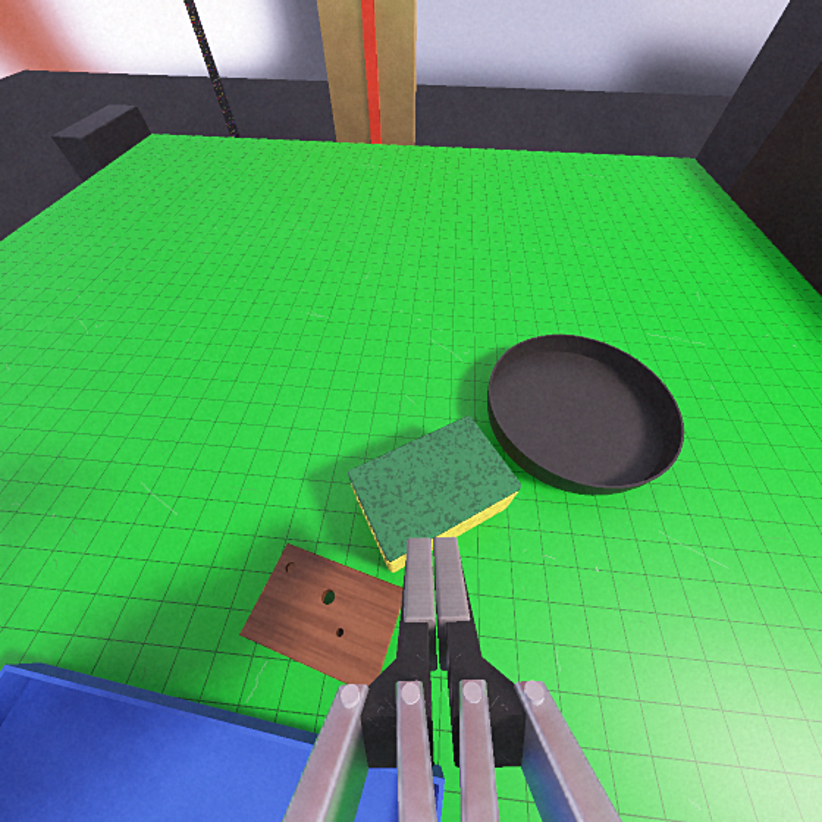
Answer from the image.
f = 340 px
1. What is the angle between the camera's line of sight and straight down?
approx. 34°
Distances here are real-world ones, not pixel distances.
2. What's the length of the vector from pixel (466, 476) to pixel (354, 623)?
approx. 10.4 cm
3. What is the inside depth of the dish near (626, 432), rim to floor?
approx. 1.8 cm
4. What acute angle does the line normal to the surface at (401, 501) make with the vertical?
approx. 0°
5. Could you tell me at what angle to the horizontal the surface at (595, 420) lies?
approx. 0°
